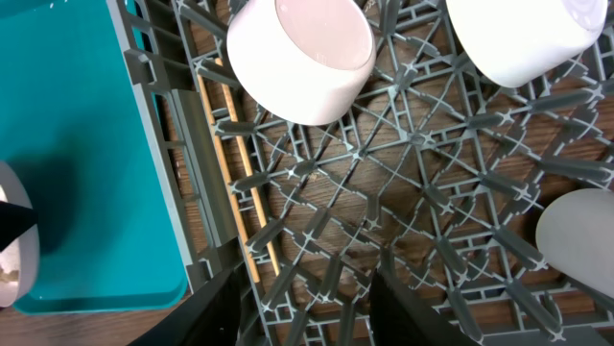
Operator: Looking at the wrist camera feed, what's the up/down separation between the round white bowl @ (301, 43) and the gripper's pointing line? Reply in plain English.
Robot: The up/down offset of the round white bowl @ (301, 43) from the tool axis, in the tool frame, is 6.3 centimetres up.
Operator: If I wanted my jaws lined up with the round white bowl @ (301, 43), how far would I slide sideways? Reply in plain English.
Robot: The TCP must translate sideways to align with the round white bowl @ (301, 43), by 0.3 centimetres to the left.
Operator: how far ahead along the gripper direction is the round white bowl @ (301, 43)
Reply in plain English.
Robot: Looking down the gripper's axis, the fingertips are behind the round white bowl @ (301, 43) by 15.1 centimetres.
